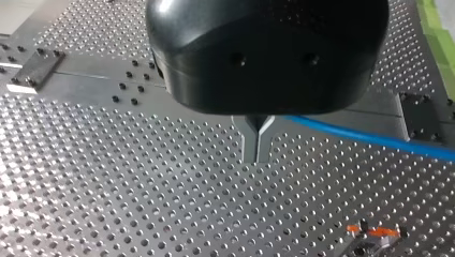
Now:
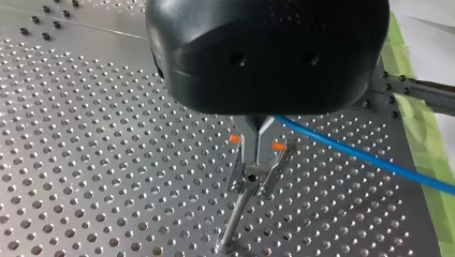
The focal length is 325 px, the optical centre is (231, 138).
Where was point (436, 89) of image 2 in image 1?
out of view
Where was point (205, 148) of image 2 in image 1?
[287, 197]
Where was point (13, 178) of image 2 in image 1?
[133, 239]
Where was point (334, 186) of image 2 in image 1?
[414, 227]
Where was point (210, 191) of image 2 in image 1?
[300, 240]
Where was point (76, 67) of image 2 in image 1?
[164, 129]
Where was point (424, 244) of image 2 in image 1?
out of view
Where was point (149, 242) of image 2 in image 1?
out of view
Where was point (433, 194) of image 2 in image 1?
out of view
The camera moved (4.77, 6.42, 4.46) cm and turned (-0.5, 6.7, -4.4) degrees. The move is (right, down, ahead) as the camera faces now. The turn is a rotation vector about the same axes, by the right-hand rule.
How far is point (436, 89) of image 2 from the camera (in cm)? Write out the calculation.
In image 1: out of view, so can't triangulate
Estimated depth ≈ 52.6 cm
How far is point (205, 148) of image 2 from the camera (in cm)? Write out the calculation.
In image 1: (287, 197)
Lens distortion: small
With the camera's turn undone = (287, 197) rotated by (0.5, -6.7, 4.4) degrees = (244, 196)
Disparity in y = 196 - 148 = 48 px
Pixels from centre = 196 - 138 = 58 px
Depth = (focal length * move down - pixels from centre * move ahead) / disparity = (325 * 6.42 - 58 * 4.46) / 48 = (2086.5 - 258.68) / 48 = 1827.82 / 48 = 38.1 cm
